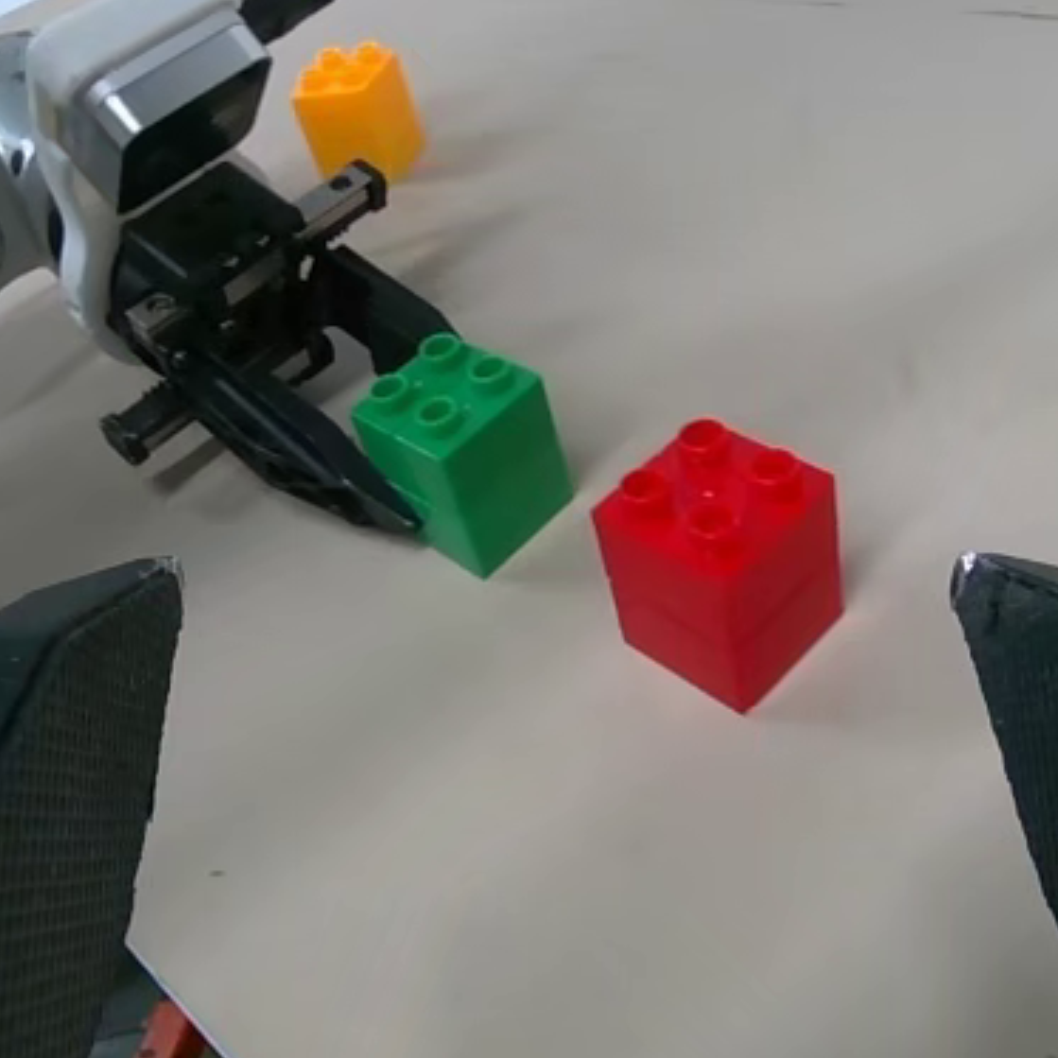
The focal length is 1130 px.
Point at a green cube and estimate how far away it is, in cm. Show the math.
Position in the image: (460, 435)
Endpoints: (409, 365), (537, 528)
Size in the image = √((537 - 409)² + (528 - 365)²) = 207 px
True size ≈ 4.5 cm
Distance from the camera = focal length · true size / size in the image = 1130 · 4.5 / 207 = 24.6 cm
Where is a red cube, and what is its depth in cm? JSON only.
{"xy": [719, 534], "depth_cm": 17.9}
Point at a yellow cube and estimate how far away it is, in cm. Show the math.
Position in the image: (353, 109)
Endpoints: (305, 133), (410, 98)
Size in the image = √((410 - 305)² + (133 - 98)²) = 111 px
True size ≈ 3.9 cm
Distance from the camera = focal length · true size / size in the image = 1130 · 3.9 / 111 = 39.7 cm
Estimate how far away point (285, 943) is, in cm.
19.2
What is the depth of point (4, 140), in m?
0.297
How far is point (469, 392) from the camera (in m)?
0.236
